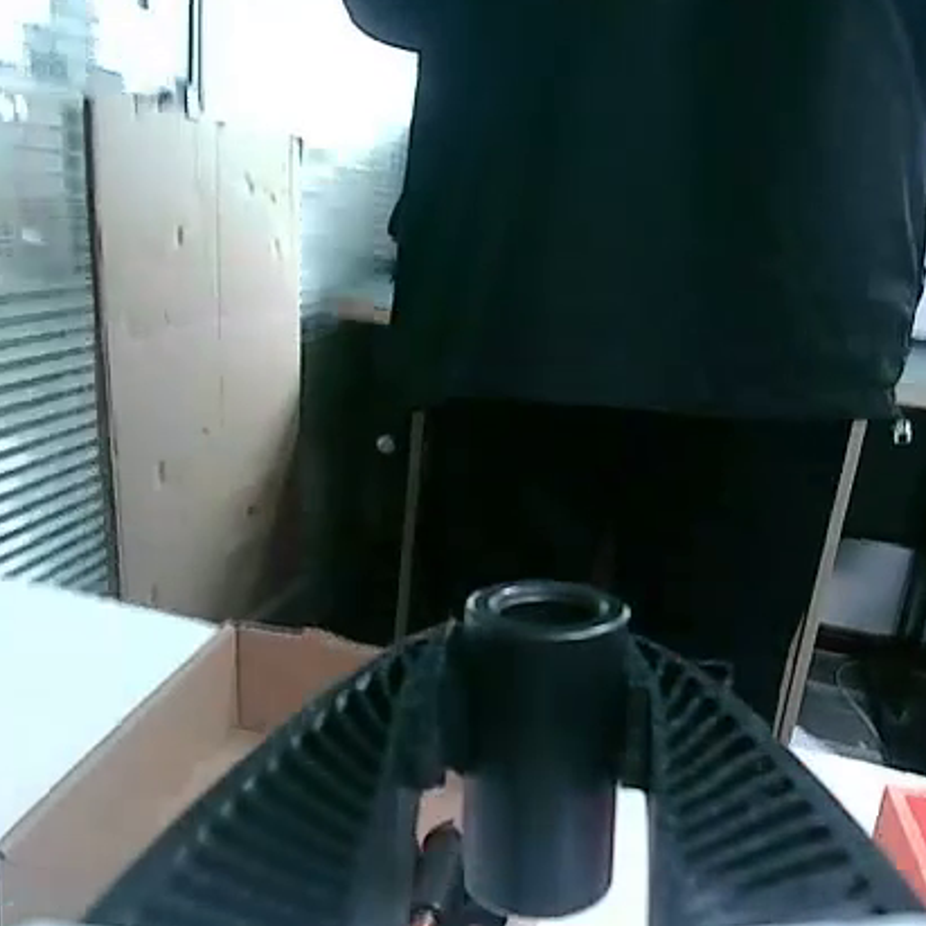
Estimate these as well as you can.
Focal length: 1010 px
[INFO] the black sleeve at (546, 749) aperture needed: 2.0 centimetres
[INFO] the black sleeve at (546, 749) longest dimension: 4.3 centimetres
